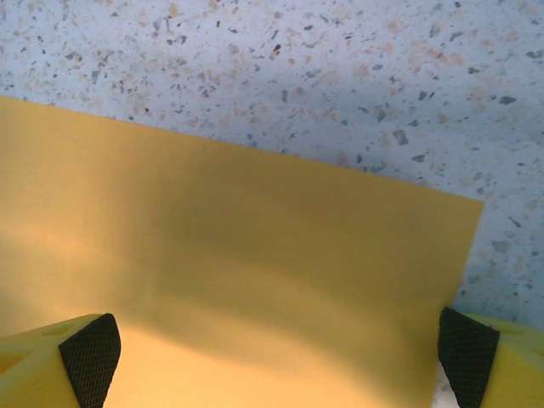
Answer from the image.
<question>What's the camera depth reading for the sheet @ (238, 272), in m?</question>
<answer>0.105</answer>
<question>What's the camera depth reading for the spot at (61, 350), in m?</question>
<answer>0.071</answer>
<question>What's the camera depth reading for the spot at (455, 108), in m?</question>
<answer>0.090</answer>
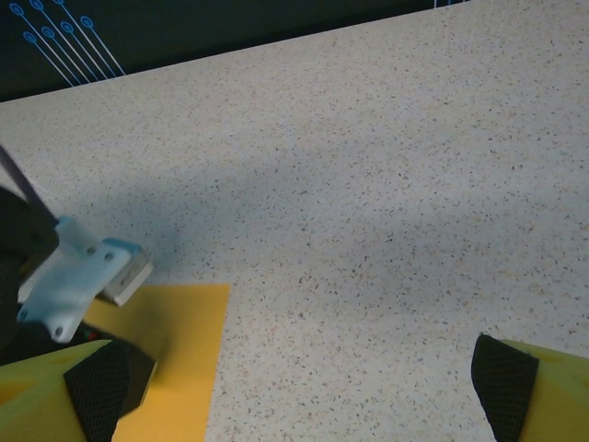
<question>What's the camera depth reading for the orange sheet @ (179, 368), in m?</question>
<answer>0.309</answer>
<question>What's the camera depth reading for the spot at (168, 88), in m?</question>
<answer>0.542</answer>
<question>What's the camera depth reading for the spot at (113, 104), in m?</question>
<answer>0.561</answer>
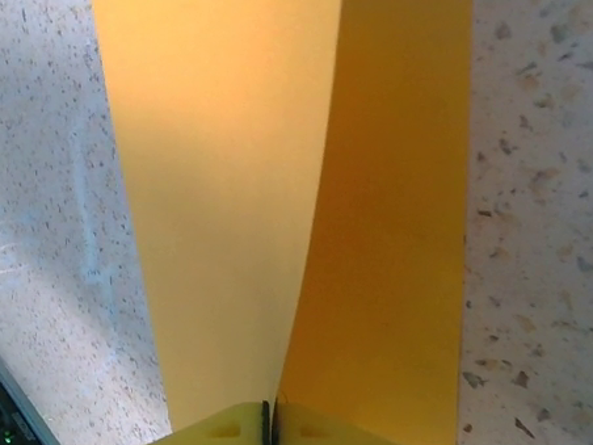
<question>What's the camera depth reading for the speckled table @ (577, 181), in m?</question>
<answer>0.082</answer>
<question>What's the camera depth reading for the spot at (74, 33), in m?</question>
<answer>0.193</answer>
<question>What's the camera depth reading for the spot at (383, 356), in m?</question>
<answer>0.115</answer>
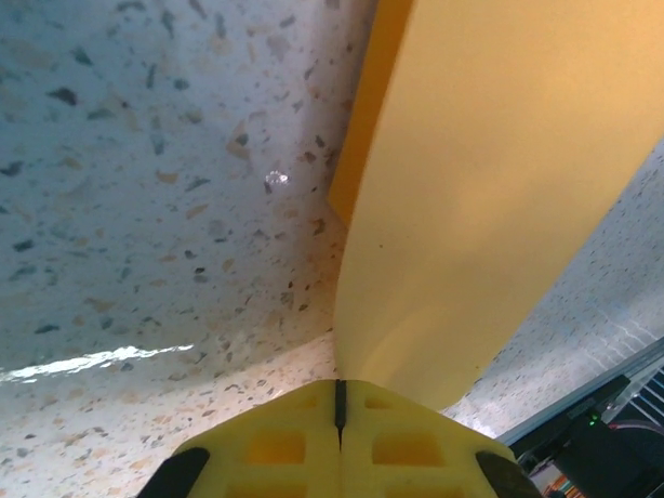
<question>What's the camera depth reading for the sheet @ (498, 184), in m?</question>
<answer>0.097</answer>
<question>What's the camera depth reading for the spot at (355, 135), in m?</question>
<answer>0.072</answer>
<question>What's the camera depth reading for the spot at (448, 197), in m?</question>
<answer>0.090</answer>
